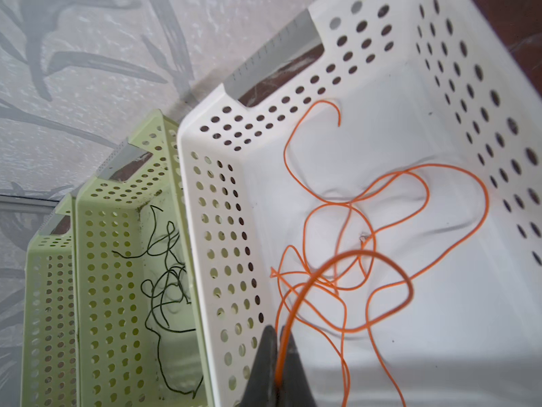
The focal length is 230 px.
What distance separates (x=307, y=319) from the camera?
207 millimetres

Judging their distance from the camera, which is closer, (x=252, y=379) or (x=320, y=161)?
(x=252, y=379)

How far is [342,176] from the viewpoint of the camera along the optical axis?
206mm

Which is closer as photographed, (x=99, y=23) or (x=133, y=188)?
(x=99, y=23)

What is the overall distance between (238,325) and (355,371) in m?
0.102

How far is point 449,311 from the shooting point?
0.156m

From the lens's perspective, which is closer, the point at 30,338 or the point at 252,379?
the point at 252,379

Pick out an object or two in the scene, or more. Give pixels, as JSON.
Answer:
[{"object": "orange cable", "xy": [361, 253]}]

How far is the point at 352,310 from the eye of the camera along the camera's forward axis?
0.622 feet

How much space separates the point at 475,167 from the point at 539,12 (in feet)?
0.347

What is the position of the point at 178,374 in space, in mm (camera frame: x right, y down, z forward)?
(-118, 203, 292)

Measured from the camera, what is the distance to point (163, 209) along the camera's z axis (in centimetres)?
35.1

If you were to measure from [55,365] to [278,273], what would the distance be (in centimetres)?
45.0

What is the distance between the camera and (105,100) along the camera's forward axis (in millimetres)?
341

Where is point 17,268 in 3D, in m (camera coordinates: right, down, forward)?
(-0.642, 0.153, 0.589)

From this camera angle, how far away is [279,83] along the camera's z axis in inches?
7.39

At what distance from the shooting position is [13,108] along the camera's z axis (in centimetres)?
33.5

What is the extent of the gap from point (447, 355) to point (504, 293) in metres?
0.054
